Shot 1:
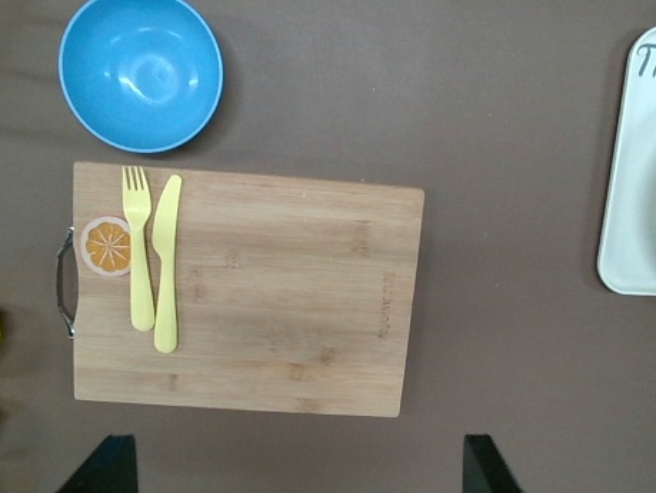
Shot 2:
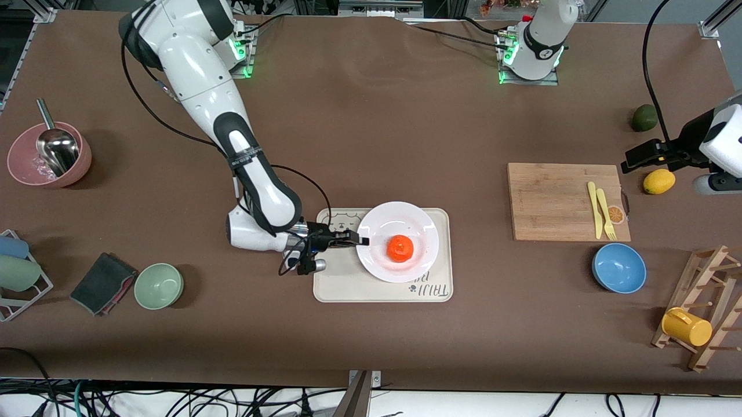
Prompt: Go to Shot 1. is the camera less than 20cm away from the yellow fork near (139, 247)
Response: No

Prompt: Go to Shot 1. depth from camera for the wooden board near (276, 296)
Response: 54.6cm

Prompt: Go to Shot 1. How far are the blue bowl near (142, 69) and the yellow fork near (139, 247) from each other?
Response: 16.4cm

